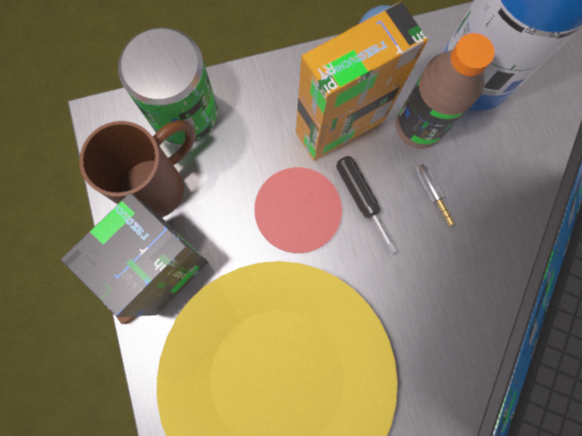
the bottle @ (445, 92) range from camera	0.42 metres
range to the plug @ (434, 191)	0.51 metres
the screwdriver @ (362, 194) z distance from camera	0.50 metres
